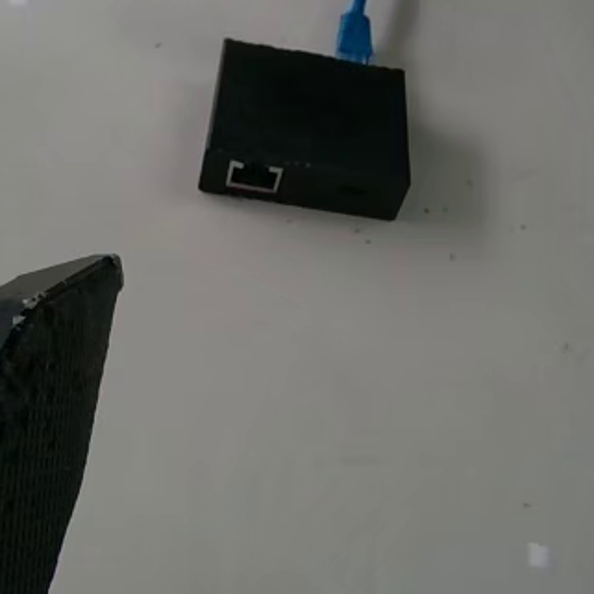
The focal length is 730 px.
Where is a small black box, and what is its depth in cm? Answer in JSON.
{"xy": [308, 132], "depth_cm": 20.2}
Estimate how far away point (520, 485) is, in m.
0.168
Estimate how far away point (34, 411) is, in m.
0.072
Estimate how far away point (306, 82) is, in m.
0.212
